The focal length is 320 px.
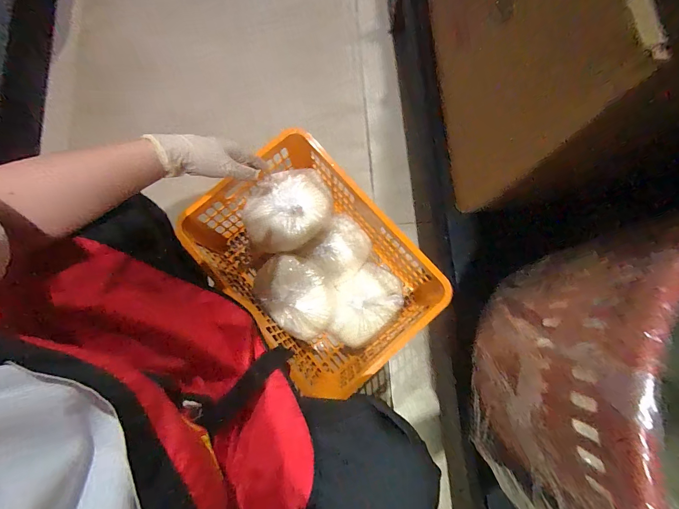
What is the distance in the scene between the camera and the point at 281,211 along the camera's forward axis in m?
0.66

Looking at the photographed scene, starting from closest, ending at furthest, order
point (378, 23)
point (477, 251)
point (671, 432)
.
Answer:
point (671, 432), point (477, 251), point (378, 23)

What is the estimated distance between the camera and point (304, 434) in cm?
40.1

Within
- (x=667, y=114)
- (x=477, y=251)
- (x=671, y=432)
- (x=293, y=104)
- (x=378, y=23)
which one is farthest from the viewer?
(x=293, y=104)

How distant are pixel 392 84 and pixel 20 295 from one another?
0.87 meters

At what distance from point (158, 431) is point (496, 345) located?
433mm

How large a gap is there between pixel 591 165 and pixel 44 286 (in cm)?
80.9

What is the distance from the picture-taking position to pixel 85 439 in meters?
0.21

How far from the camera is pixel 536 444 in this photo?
358 millimetres

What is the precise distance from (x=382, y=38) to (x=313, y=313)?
77.0 centimetres

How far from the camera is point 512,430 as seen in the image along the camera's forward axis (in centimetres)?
41.0

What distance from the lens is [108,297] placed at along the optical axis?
402 mm

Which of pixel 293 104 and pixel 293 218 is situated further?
pixel 293 104

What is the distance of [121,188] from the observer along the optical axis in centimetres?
39.1

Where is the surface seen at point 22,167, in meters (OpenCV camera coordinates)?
(-0.327, -0.090, 0.334)

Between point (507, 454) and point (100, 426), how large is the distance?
0.44 metres

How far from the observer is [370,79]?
0.90m

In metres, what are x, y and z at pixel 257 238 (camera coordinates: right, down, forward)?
(-0.176, -0.035, 0.696)

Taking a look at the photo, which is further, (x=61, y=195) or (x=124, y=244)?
(x=124, y=244)

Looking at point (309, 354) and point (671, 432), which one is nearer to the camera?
point (671, 432)

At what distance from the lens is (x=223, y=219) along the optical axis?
72.0 cm

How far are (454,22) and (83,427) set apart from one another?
2.937 feet

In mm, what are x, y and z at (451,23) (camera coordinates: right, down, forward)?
(248, -513, 718)
